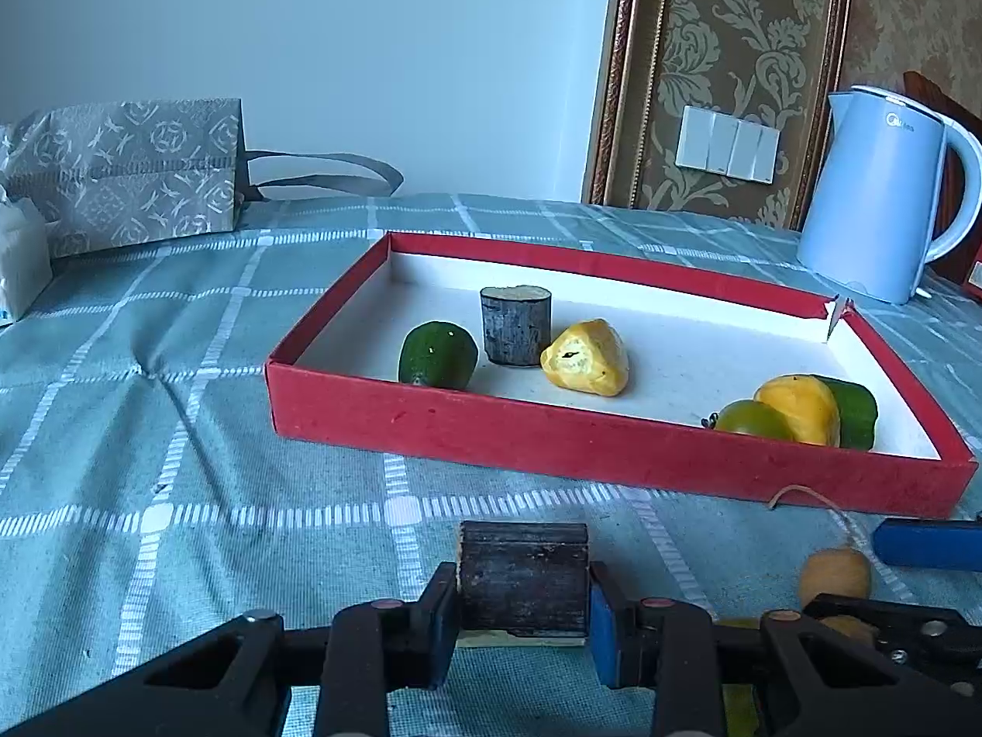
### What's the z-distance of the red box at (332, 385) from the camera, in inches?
8.0 in

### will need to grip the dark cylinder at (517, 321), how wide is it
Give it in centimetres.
3.2 cm

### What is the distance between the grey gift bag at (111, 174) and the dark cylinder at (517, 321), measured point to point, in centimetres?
38.7 cm

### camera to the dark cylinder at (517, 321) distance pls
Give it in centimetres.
27.4 cm

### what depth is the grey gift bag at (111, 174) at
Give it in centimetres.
35.9 cm

